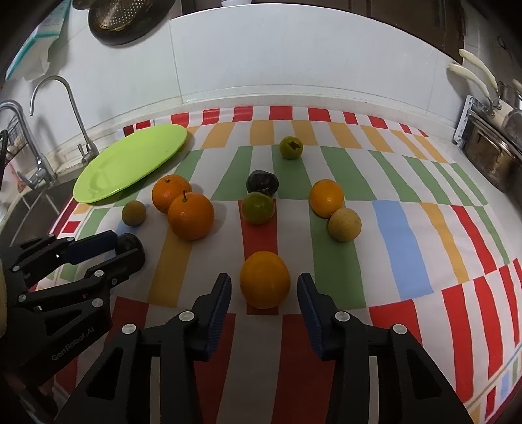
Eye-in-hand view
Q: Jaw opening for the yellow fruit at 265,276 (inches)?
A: Approximately 1.2 inches
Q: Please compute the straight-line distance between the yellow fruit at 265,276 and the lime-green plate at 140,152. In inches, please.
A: Approximately 12.3 inches
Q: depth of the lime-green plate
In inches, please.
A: Approximately 11.2 inches
